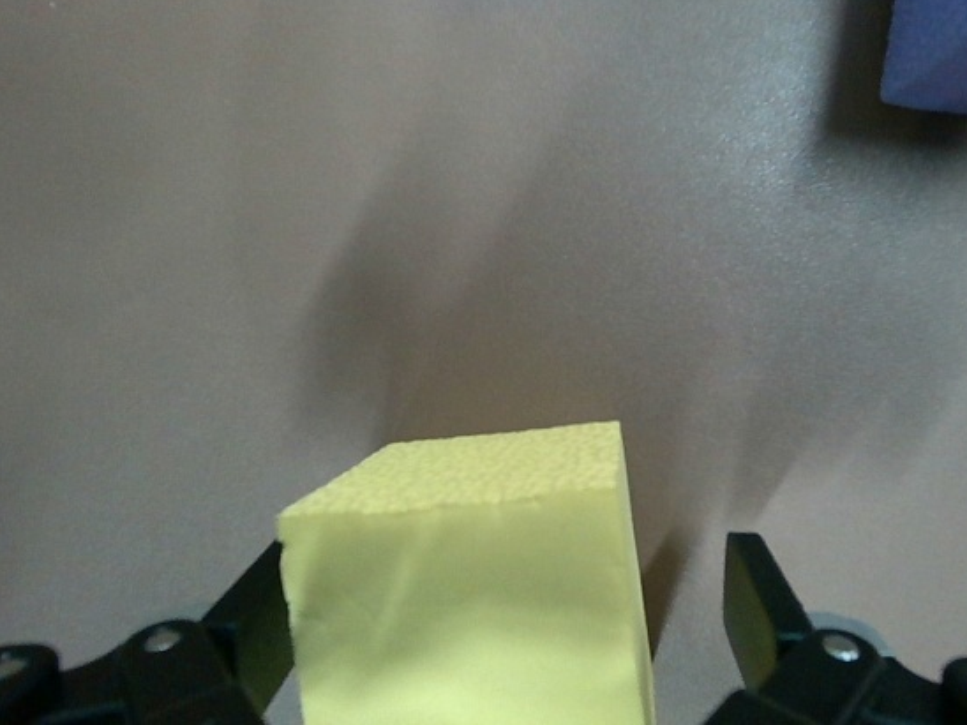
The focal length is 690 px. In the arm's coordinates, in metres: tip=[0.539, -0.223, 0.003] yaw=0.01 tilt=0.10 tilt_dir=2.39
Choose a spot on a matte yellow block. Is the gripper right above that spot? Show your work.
Matte yellow block: at (463, 582)
Spot straight below the gripper: (525, 567)
Offset right in the image ≈ -0.004 m
Offset up in the image ≈ 0.017 m (measured in the arm's xy plane; from this camera angle, the point appears below the landing spot)
Image right, in the arm's axes = (cos(yaw), sin(yaw)) = (cos(0.01), sin(0.01)) = (1.000, 0.010)
Image up, in the arm's axes = (-sin(yaw), cos(yaw)) = (-0.010, 1.000)
Move = offset right × image right + offset up × image up = -0.004 × (1.000, 0.010) + 0.017 × (-0.010, 1.000) = (-0.004, 0.017) m
Goal = tip + move = (0.539, -0.223) + (-0.004, 0.017) = (0.535, -0.206) m
Distance to move = √((-0.004)² + 0.017²) = 0.017 m
Lined up (within 0.02 m)? 0.017 < 0.02, so yes
